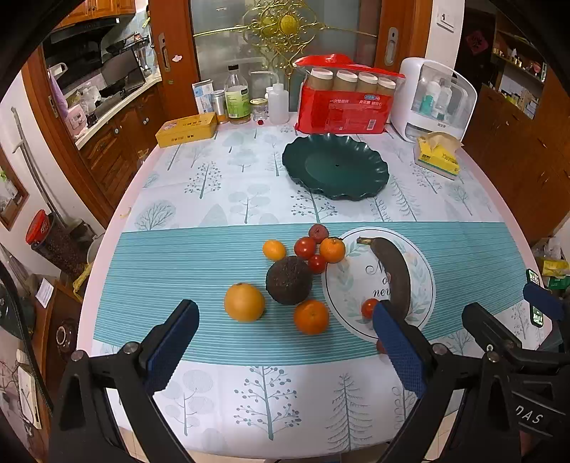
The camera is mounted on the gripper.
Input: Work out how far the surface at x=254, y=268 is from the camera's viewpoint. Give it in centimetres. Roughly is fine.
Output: 33 cm
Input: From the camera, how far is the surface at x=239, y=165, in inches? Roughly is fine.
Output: 19 in
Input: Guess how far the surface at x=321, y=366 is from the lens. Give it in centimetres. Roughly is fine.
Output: 25 cm
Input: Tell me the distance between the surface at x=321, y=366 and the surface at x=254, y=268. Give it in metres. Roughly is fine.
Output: 0.17 m
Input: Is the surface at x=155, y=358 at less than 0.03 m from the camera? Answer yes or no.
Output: no
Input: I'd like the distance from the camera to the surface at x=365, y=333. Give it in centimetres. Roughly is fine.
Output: 27 cm
